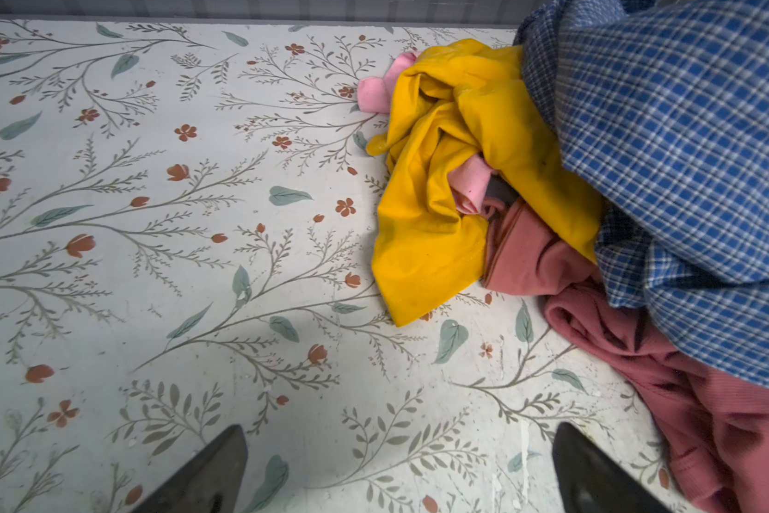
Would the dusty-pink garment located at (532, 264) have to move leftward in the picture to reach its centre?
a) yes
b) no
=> a
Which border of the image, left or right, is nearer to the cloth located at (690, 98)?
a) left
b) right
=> b
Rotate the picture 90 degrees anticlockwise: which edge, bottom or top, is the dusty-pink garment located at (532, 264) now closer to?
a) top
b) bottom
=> a
